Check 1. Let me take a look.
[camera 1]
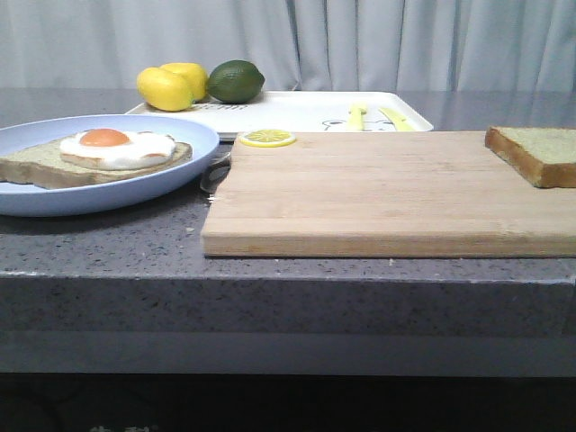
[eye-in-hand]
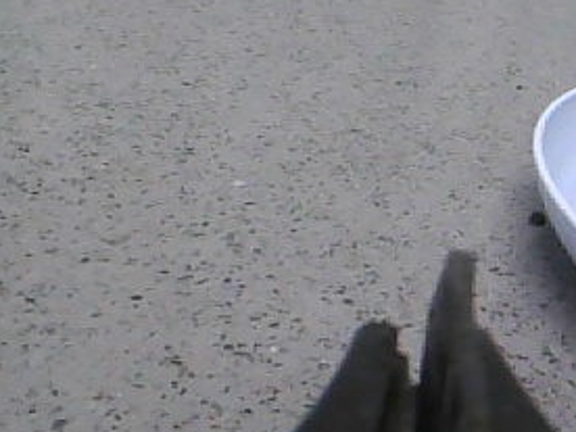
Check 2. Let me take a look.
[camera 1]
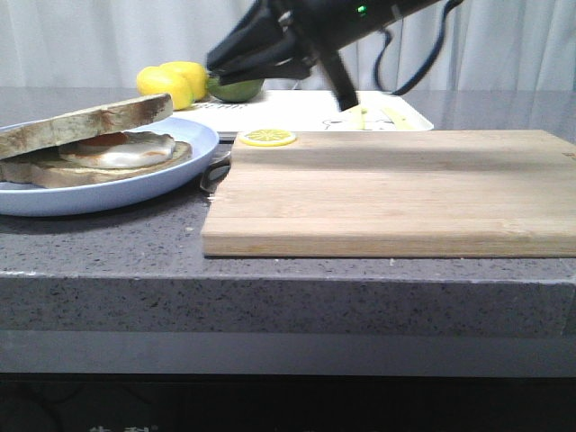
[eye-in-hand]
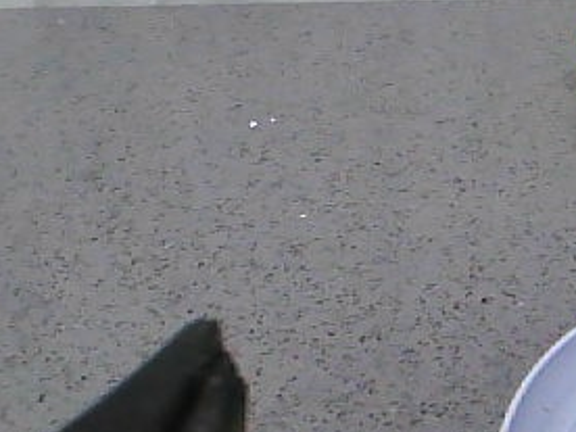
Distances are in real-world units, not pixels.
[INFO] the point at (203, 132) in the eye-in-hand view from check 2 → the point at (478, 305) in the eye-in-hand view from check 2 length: 9 inches.
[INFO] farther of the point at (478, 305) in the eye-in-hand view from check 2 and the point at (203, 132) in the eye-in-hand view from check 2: The point at (203, 132) in the eye-in-hand view from check 2.
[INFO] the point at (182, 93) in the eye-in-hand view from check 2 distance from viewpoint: 25 inches.
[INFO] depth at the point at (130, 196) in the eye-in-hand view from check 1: 12 inches.
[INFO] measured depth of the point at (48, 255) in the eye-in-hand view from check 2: 20 inches.
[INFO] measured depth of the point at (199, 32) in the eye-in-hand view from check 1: 18 inches.
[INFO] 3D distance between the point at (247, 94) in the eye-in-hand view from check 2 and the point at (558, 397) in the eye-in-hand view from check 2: 13 inches.
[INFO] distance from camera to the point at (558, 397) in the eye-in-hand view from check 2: 14 inches.
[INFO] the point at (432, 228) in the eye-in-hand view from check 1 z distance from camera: 12 inches.
